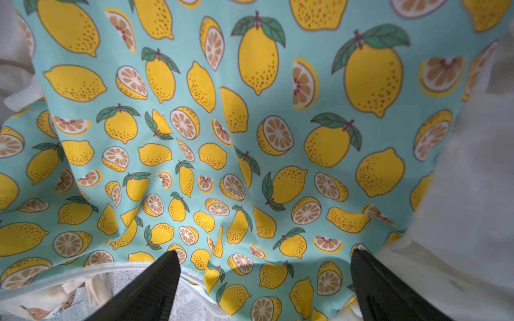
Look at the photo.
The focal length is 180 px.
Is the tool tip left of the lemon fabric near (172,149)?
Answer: no
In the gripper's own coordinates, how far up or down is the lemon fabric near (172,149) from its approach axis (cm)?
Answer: up: 3.2 centimetres
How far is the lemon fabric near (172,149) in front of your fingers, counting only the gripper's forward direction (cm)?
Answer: 6.4 centimetres
